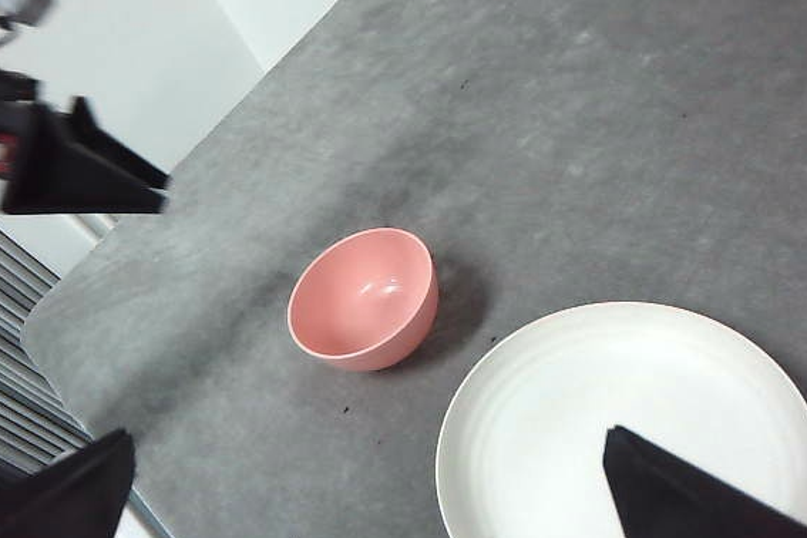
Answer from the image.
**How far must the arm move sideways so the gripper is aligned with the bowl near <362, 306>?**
Left: 0.5 cm.

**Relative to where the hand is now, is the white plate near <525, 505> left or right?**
Right.

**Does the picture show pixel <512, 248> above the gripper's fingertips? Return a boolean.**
True.

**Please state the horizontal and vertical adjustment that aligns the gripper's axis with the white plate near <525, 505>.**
Right: 9.1 cm, down: 18.0 cm.

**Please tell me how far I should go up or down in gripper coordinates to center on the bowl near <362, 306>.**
Down: 13.1 cm.

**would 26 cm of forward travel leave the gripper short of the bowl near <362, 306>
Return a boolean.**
True

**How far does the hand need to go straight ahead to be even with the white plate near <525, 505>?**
20.1 cm.

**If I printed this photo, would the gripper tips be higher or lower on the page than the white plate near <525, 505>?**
Higher.

